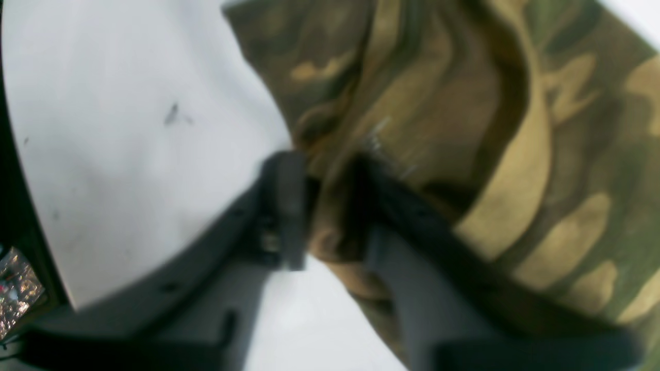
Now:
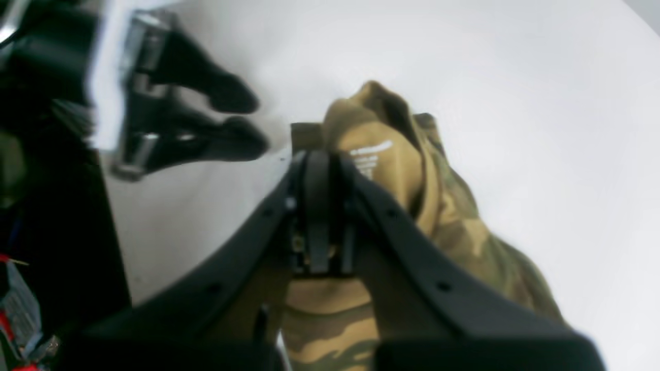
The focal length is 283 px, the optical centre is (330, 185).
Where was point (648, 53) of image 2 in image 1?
out of view
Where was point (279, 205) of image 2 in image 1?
on the gripper
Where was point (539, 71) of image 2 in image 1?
out of view
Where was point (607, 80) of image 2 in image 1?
out of view
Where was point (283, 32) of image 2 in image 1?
out of view
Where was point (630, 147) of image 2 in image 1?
out of view
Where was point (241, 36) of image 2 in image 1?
out of view
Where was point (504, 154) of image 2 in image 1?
out of view
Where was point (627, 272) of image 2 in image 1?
out of view
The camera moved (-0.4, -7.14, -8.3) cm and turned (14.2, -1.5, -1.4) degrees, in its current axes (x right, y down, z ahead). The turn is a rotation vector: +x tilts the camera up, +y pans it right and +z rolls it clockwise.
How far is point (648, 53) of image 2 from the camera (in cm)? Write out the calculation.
Same point in image 1: out of view, so can't triangulate
Depth by eye ~ 27.9 cm
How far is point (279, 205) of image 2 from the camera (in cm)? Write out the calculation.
Same point in image 1: it moves with the camera, so can't triangulate
Depth by eye ~ 8.8 cm
